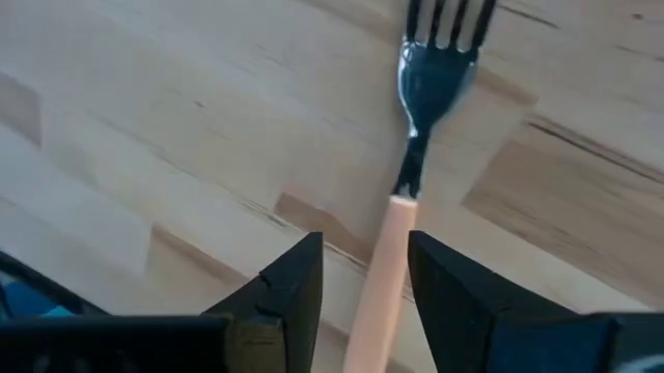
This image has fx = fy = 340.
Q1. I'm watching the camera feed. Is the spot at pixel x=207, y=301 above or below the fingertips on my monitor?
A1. below

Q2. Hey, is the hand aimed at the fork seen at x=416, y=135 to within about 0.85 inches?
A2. no

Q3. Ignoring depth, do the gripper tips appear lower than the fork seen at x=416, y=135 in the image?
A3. yes

